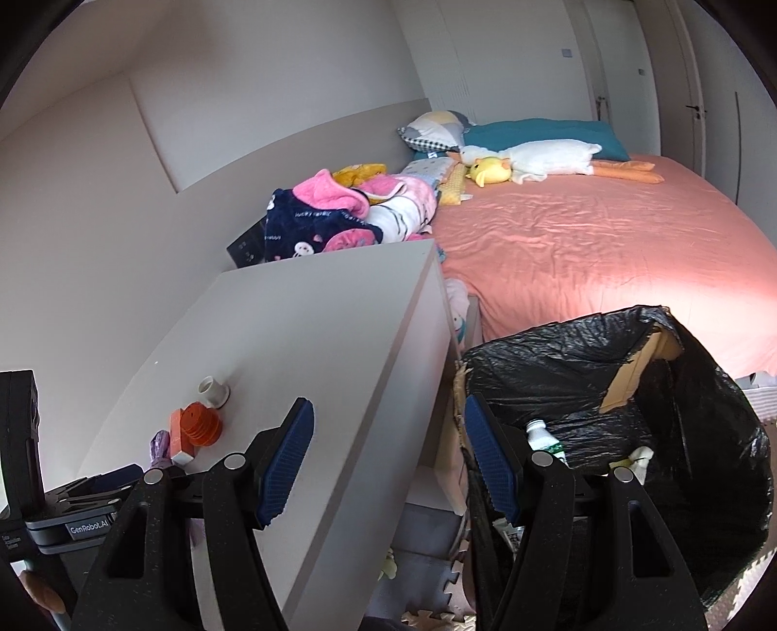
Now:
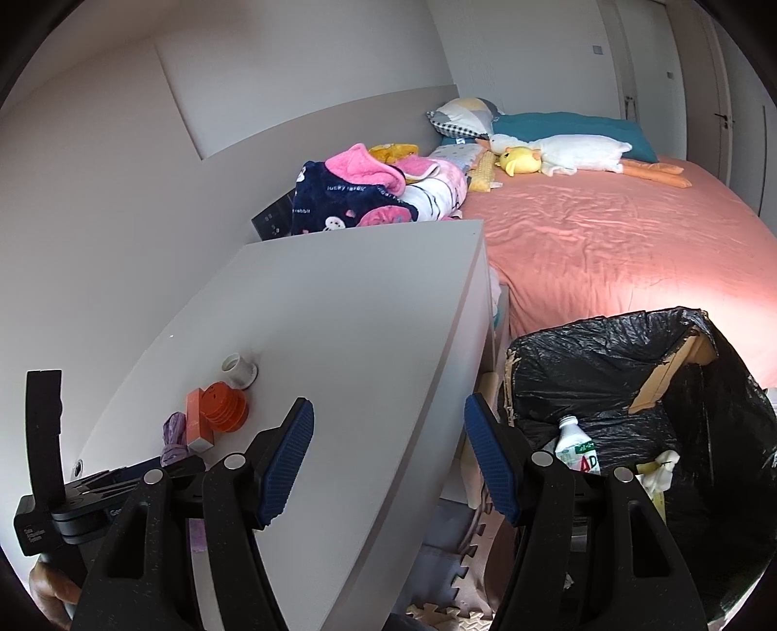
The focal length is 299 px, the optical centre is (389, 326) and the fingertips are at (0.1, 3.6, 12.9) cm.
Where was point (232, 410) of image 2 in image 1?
[207, 426]
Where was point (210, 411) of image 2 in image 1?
[189, 428]
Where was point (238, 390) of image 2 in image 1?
[213, 409]
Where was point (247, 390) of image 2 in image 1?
[220, 409]
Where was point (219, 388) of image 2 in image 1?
[196, 407]
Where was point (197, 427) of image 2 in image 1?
[179, 443]
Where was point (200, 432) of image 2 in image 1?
[182, 446]
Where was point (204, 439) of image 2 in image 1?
[185, 453]
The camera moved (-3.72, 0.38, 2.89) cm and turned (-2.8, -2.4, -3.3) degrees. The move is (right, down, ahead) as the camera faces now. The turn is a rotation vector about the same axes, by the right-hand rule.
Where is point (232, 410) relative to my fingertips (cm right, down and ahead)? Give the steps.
In image 1: (207, 426)
Lens distortion: too large to triangulate
Depth ~ 21.9 cm
Right of the camera ~ -13.2 cm
Down from the camera ~ 7.0 cm
From the fingertips = (right, down, depth) - fingertips = (-13.2, 7.0, 21.9) - (0.1, 3.6, 12.9) = (-13.3, 3.4, 9.0) cm
Would closing now pinch that exact spot? no
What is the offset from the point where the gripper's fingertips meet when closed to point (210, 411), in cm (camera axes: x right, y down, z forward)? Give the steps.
In image 1: (189, 428)
Lens distortion: too large to triangulate
Depth ~ 20.9 cm
Right of the camera ~ -14.9 cm
Down from the camera ~ 7.1 cm
From the fingertips = (right, down, depth) - fingertips = (-14.9, 7.1, 20.9) - (0.1, 3.6, 12.9) = (-15.0, 3.5, 8.0) cm
Would closing now pinch that exact spot? no
